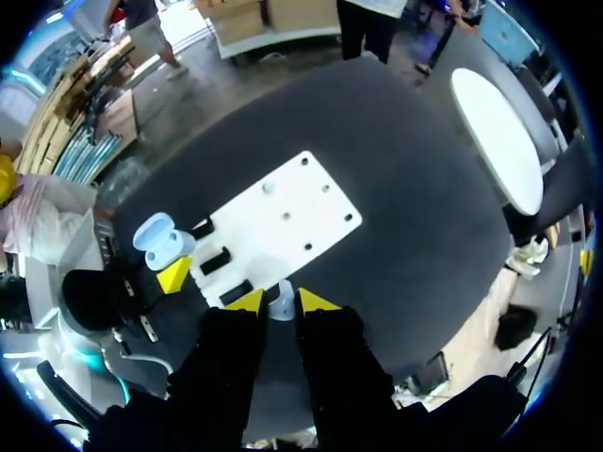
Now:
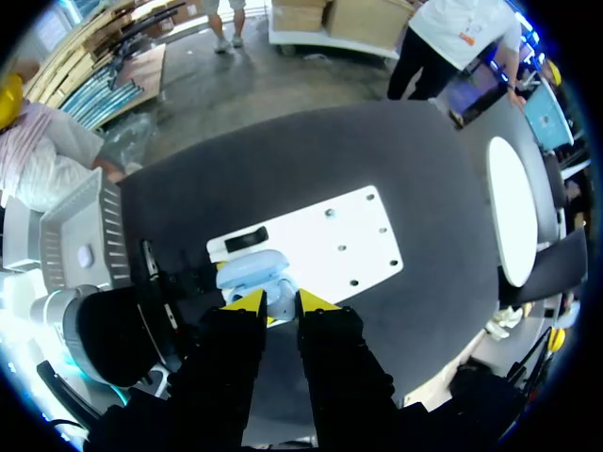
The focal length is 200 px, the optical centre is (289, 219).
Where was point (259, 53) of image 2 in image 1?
[217, 70]
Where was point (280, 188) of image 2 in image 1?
[223, 181]
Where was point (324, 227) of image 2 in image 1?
[265, 202]
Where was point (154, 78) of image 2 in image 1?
[130, 123]
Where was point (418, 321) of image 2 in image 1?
[406, 276]
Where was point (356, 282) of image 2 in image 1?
[310, 246]
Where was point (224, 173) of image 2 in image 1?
[180, 183]
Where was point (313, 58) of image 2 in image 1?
[267, 59]
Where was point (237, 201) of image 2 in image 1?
[193, 202]
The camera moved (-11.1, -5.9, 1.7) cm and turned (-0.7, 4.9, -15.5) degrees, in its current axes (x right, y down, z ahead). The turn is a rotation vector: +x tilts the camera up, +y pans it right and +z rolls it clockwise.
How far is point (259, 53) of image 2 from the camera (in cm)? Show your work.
Match in image 1: (217, 70)
Lens distortion: too large to triangulate
Depth ≈ 120.9 cm
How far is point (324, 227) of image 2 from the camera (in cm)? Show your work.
Match in image 1: (265, 202)
Lens distortion: small
Corrected for the turn = (265, 202) rotated by (0.7, -4.9, 15.5) degrees = (253, 191)
Parallax in x = 253 − 324 = -71 px
Pixels from centre = 253 − 289 = -36 px
Depth = (focal length × move right − pixels from centre × move ahead) / parallax = (200 × (-11.1) − (-36) × 1.7) / (-71) = (-2220 − (-61.2)) / (-71) = -2158.8 / (-71) = 30.4 cm
